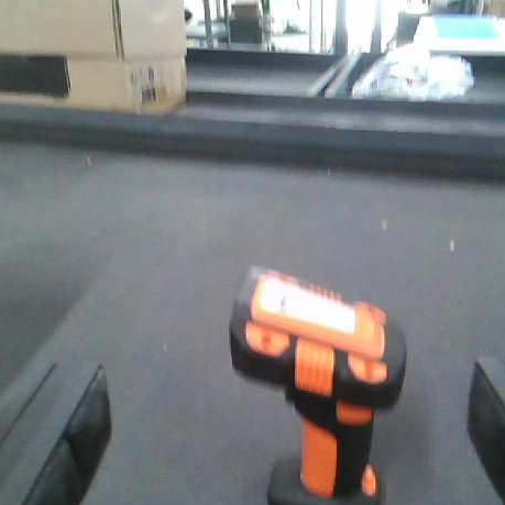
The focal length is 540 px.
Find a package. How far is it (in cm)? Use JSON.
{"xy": [58, 81], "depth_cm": 103.0}
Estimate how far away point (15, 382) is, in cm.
50.4
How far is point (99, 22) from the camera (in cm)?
94.9
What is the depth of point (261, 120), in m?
0.933
